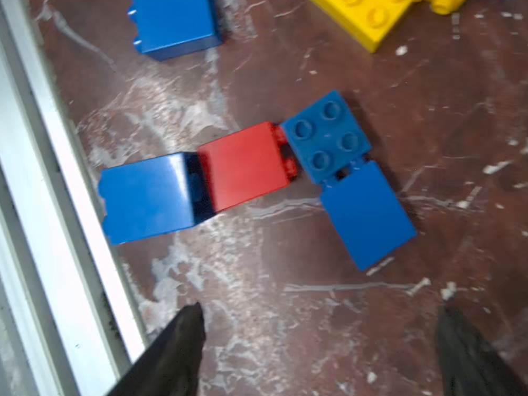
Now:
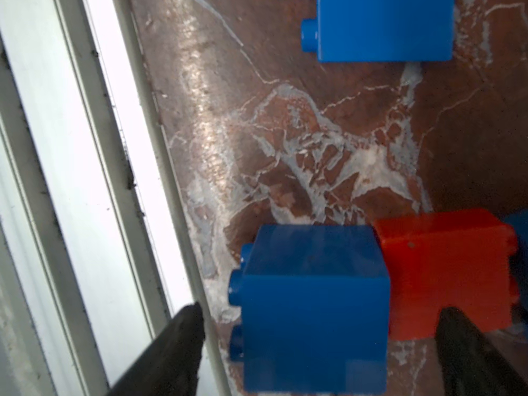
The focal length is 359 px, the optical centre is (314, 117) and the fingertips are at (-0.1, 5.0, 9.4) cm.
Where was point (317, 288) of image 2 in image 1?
[143, 168]
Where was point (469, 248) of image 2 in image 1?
[248, 139]
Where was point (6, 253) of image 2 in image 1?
out of view
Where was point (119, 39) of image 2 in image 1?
[42, 78]
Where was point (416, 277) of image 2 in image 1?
[219, 166]
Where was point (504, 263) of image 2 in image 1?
[273, 146]
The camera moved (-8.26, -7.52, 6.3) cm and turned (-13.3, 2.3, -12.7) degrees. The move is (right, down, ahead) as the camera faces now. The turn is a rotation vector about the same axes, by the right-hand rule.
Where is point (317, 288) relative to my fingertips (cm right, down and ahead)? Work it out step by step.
Same point in image 1: (143, 168)
Lens distortion: small
Corrected for the turn = (143, 168) rotated by (13.3, -2.3, 12.7) degrees = (126, 44)
Parallax in y = 44 - 288 = -244 px
Pixels from centre = 44 - 117 = -73 px
Depth = (focal length * move down - pixels from centre * move ahead) / parallax = (359 * (-7.52) - (-73) * 6.3) / (-244) = (-2699.68 - (-459.9)) / (-244) = -2239.78 / (-244) = 9.2 cm
Right of the camera ≈ 0.1 cm
Down from the camera ≈ 4.1 cm
Offset = (right, down, depth) - fingertips = (0.1, 4.1, 9.2) - (-0.1, 5.0, 9.4) = (0.2, -0.9, -0.2) cm
Would the fingertips close on that exact spot? yes
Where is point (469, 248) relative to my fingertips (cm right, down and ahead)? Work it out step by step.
Same point in image 1: (248, 139)
Lens distortion: small
Corrected for the turn = (248, 139) rotated by (13.3, -2.3, 12.7) degrees = (238, 38)
Parallax in x = 238 - 469 = -231 px
Pixels from centre = 238 - 314 = -76 px
Depth = (focal length * move right - pixels from centre * move ahead) / parallax = (359 * (-8.26) - (-76) * 6.3) / (-231) = (-2965.34 - (-478.8)) / (-231) = -2486.54 / (-231) = 10.8 cm
Right of the camera ≈ 4.7 cm
Down from the camera ≈ 3.7 cm
Offset = (right, down, depth) - fingertips = (4.7, 3.7, 10.8) - (-0.1, 5.0, 9.4) = (4.8, -1.3, 1.4) cm
Would the fingertips close on that exact spot? no
